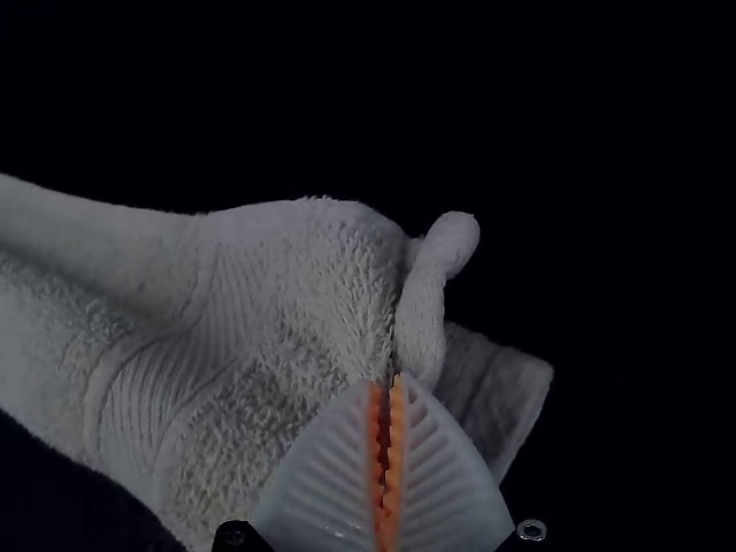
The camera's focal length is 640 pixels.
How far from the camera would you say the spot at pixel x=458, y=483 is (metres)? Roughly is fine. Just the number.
0.10

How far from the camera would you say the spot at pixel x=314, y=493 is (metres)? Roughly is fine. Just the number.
0.10

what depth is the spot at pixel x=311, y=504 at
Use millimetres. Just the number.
96

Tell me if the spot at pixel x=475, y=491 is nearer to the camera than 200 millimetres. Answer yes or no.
yes

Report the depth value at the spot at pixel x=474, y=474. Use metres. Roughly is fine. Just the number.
0.10

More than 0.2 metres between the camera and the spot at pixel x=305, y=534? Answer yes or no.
no

